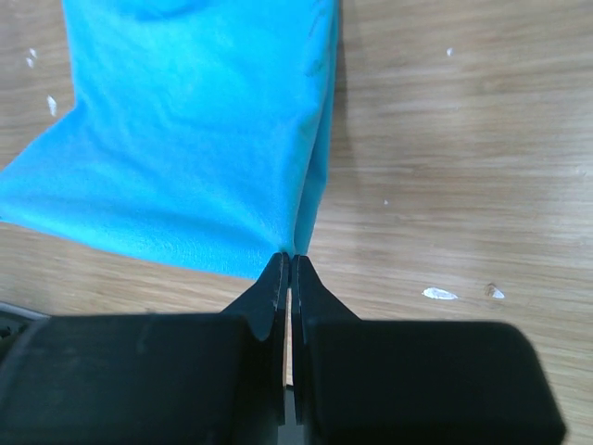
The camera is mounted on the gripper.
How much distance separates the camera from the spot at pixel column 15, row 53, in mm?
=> 318 mm
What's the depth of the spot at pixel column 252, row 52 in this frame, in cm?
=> 21.0 cm
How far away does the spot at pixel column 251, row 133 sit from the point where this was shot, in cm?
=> 21.5 cm
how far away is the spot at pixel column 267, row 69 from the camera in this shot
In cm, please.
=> 20.9 cm
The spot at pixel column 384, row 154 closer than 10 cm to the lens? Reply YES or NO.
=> NO
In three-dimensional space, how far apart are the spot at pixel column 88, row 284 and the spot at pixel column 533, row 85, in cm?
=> 39.7 cm
